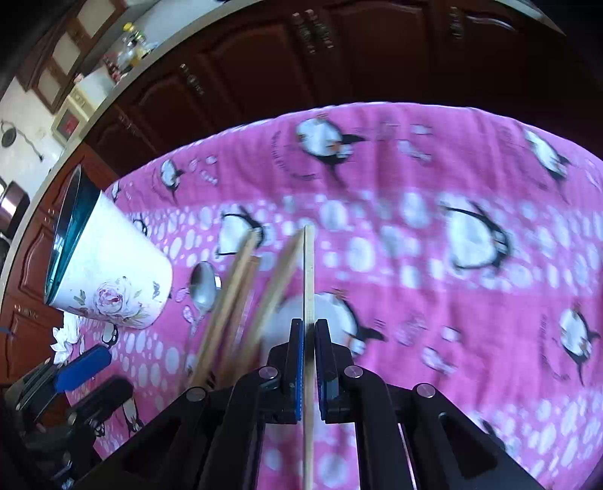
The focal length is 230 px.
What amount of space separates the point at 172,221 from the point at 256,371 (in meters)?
0.234

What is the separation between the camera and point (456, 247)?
130mm

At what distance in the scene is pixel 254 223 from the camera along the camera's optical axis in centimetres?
19.6

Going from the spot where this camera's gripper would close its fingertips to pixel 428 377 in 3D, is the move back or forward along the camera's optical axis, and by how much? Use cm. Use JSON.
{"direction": "back", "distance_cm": 2.2}

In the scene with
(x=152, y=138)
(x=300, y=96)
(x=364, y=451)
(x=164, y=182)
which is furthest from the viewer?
(x=152, y=138)

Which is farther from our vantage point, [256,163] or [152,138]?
[152,138]

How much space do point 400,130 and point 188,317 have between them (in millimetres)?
225

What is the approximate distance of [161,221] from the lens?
25.0 cm

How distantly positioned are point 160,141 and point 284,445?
110.1cm

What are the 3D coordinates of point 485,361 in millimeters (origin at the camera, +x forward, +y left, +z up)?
(98, -107, -55)

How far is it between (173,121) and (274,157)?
84.8 centimetres

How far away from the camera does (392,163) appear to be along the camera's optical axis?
0.145 meters

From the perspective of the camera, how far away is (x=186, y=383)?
152mm

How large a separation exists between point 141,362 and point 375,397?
0.732 ft

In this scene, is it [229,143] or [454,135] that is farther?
[229,143]

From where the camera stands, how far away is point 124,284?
151mm

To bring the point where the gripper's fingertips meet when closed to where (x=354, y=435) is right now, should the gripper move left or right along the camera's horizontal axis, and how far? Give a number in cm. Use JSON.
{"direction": "right", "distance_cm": 2.7}

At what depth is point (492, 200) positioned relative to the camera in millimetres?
119

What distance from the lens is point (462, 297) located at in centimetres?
12.0

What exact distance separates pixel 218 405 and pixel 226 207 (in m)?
0.183

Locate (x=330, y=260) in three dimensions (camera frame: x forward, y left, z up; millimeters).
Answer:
(159, -18, 5)

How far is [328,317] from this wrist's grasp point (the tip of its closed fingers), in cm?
2.1

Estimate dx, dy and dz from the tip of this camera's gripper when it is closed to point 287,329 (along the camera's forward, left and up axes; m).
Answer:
(0.019, 0.012, -0.004)

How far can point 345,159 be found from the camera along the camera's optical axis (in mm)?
157

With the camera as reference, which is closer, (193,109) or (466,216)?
(466,216)

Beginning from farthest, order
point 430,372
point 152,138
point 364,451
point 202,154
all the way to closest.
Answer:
point 152,138
point 202,154
point 430,372
point 364,451

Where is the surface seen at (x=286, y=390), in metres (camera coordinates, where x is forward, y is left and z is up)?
(0.073, 0.006, -0.043)
